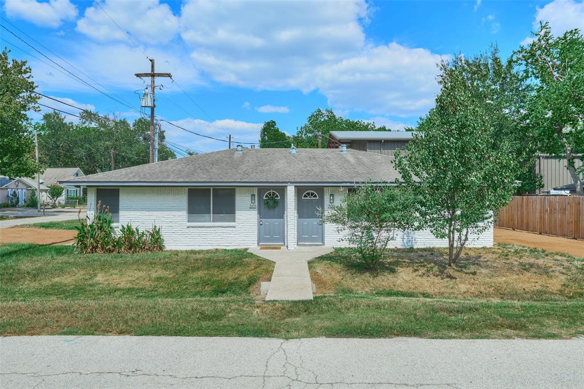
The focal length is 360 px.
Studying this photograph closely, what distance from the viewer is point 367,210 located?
9.10 meters

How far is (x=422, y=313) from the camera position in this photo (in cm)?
629

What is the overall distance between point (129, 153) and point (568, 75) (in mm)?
64467

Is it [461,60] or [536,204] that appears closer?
[536,204]

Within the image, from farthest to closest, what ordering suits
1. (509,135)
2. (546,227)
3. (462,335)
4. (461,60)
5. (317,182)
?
(461,60) > (509,135) > (546,227) > (317,182) > (462,335)

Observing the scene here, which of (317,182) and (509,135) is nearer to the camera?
(317,182)

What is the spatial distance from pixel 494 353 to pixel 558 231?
1668cm

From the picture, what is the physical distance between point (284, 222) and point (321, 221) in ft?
10.1

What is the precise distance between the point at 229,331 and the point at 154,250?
8.49 metres

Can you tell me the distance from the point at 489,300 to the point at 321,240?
669 centimetres

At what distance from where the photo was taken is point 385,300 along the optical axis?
721 cm

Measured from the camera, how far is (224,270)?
402 inches

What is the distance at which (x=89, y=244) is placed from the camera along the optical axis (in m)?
12.3

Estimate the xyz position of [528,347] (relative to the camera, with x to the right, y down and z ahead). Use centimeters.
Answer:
(317, 205, 488)

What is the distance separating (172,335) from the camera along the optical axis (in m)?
5.30

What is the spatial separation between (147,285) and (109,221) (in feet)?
16.7

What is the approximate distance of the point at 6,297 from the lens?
7812 mm

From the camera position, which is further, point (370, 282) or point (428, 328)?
point (370, 282)

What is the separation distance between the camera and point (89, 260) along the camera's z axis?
1109cm

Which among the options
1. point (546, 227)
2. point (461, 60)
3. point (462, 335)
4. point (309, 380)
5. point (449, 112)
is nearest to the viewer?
point (309, 380)

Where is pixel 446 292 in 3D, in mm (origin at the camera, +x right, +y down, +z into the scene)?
(3575, 2267, 8414)

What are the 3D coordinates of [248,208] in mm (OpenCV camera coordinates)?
(-1613, 523, 13602)

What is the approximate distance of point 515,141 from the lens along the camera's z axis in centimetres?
2486
